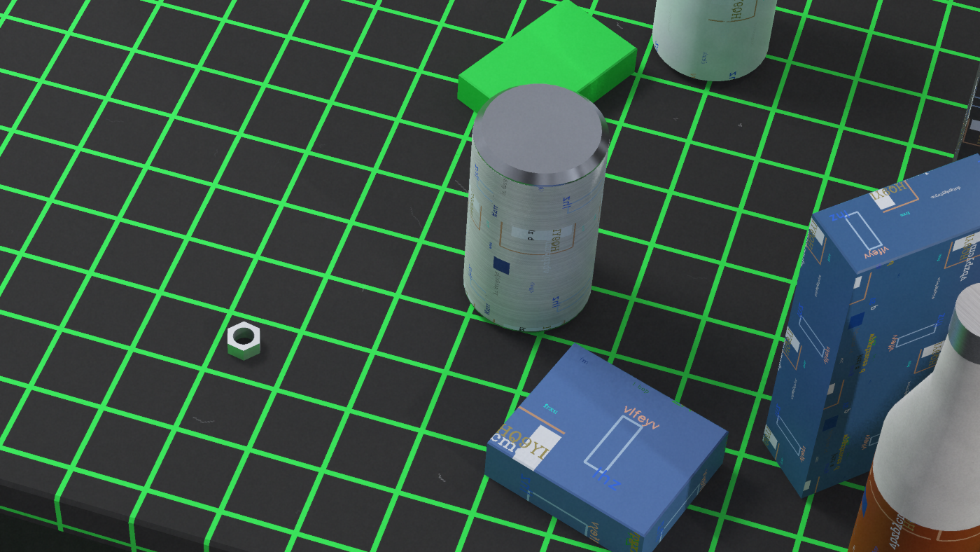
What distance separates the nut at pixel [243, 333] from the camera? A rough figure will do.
It's about 4ft away.
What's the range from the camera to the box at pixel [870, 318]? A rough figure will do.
The depth is 4ft.
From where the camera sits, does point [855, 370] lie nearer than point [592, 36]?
Yep
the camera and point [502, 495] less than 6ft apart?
Yep
